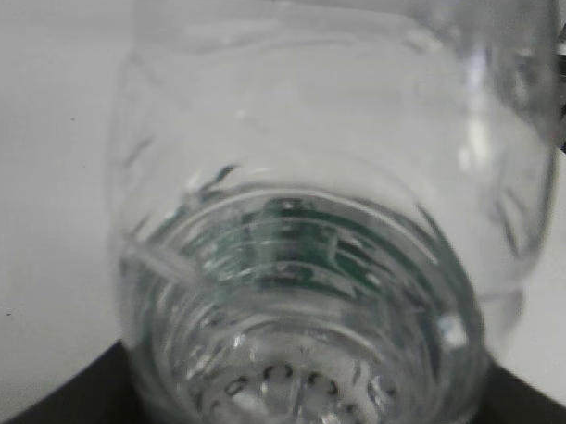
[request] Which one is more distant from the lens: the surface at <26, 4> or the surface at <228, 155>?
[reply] The surface at <26, 4>
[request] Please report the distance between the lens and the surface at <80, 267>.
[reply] 17.0 cm
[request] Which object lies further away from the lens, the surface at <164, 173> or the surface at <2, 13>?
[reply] The surface at <2, 13>
